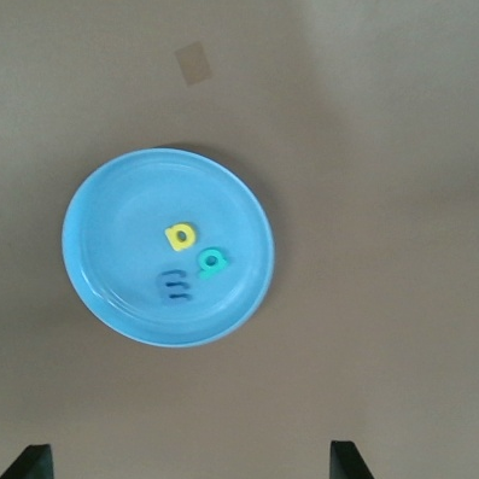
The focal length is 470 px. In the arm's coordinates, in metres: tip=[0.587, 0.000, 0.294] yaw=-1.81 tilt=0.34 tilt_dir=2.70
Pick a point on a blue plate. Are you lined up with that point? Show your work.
Blue plate: pixel (167, 239)
Going straight down, the gripper lands at: (233, 209)
Error right in the picture ≈ -0.065 m
Error up in the picture ≈ -0.030 m
Picture right, in the arm's axes = (cos(yaw), sin(yaw)) = (cos(-1.81), sin(-1.81)) = (-0.237, -0.972)
Picture up, in the arm's axes = (-sin(yaw), cos(yaw)) = (0.972, -0.237)
Move = error right × picture right + error up × picture up = -0.065 × (-0.237, -0.972) + (-0.030) × (0.972, -0.237) = (-0.014, 0.070) m
New position = tip + move = (0.587, 0.000) + (-0.014, 0.070) = (0.573, 0.070) m
Distance to move = √((-0.014)² + 0.070²) = 0.071 m
Lined up (within 0.02 m)? 0.071 ≥ 0.02, so no
